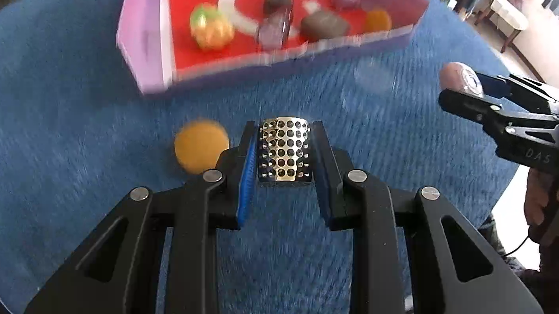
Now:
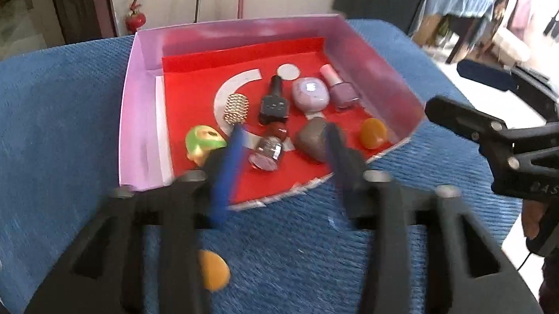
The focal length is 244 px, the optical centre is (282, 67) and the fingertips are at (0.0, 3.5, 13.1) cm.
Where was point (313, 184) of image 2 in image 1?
[320, 48]
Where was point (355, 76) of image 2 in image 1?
out of view
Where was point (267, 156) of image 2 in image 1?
[273, 28]
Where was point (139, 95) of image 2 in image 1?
out of view
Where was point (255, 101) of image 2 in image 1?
[259, 0]
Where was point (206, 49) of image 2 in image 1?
out of view
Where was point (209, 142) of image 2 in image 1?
[214, 15]
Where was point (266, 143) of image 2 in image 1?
[271, 23]
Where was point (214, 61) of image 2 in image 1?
out of view
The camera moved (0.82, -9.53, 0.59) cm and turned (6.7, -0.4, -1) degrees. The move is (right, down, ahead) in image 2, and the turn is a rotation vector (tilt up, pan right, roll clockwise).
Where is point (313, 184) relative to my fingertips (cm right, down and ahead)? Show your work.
Same point in image 1: (320, 48)
Lens distortion: too large to triangulate
Estimated depth ≈ 19.5 cm
Right of the camera ≈ 2.7 cm
Down from the camera ≈ 10.3 cm
Offset = (right, down, depth) - fingertips = (2.7, 10.3, 19.5) - (0.0, 3.5, 13.1) = (2.7, 6.8, 6.4) cm
Between the fingers? no
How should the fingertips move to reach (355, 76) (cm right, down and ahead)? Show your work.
Same point in image 1: out of view, so can't triangulate
Estimated depth ≈ 36.6 cm
Right of the camera ≈ 11.3 cm
Down from the camera ≈ 1.4 cm
Offset = (right, down, depth) - fingertips = (11.3, 1.4, 36.6) - (0.0, 3.5, 13.1) = (11.3, -2.1, 23.5) cm
Between the fingers? no
